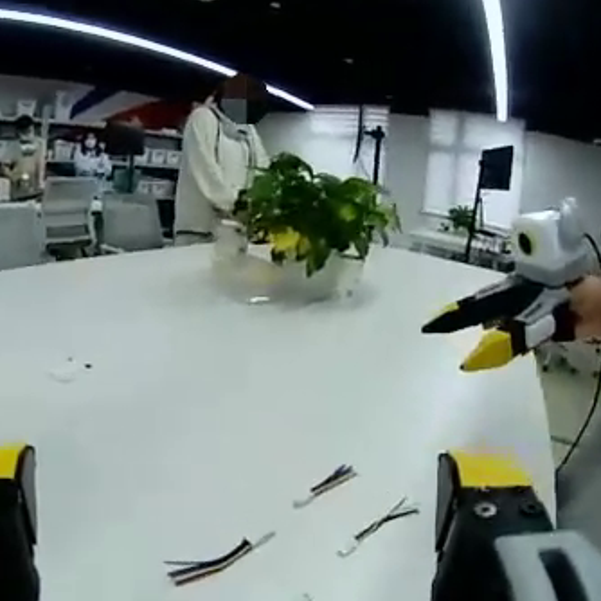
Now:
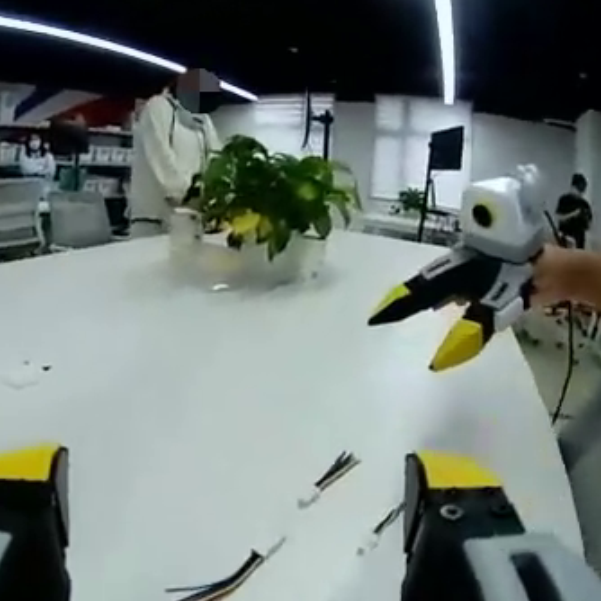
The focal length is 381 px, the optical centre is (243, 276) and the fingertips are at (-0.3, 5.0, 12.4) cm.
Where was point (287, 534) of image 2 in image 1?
[277, 529]
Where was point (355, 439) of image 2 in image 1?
[360, 453]
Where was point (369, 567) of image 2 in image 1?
[346, 567]
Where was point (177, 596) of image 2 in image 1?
[173, 568]
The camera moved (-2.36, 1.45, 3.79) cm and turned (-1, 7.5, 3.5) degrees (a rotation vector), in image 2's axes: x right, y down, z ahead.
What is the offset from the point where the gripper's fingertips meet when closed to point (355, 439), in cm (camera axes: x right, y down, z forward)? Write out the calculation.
Same point in image 1: (360, 453)
Lens distortion: too large to triangulate
Depth by eye ≈ 32.7 cm
Right of the camera ≈ 10.6 cm
Down from the camera ≈ 15.5 cm
From the fingertips = (right, down, depth) − fingertips = (10.6, 15.5, 32.7) − (-0.3, 5.0, 12.4) = (10.9, 10.5, 20.3) cm
Between the fingers? no
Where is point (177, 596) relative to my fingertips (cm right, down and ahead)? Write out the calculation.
Same point in image 1: (173, 568)
Lens distortion: too large to triangulate
Depth by eye ≈ 16.2 cm
Right of the camera ≈ -3.9 cm
Down from the camera ≈ 18.8 cm
From the fingertips = (right, down, depth) − fingertips = (-3.9, 18.8, 16.2) − (-0.3, 5.0, 12.4) = (-3.6, 13.8, 3.8) cm
Between the fingers? no
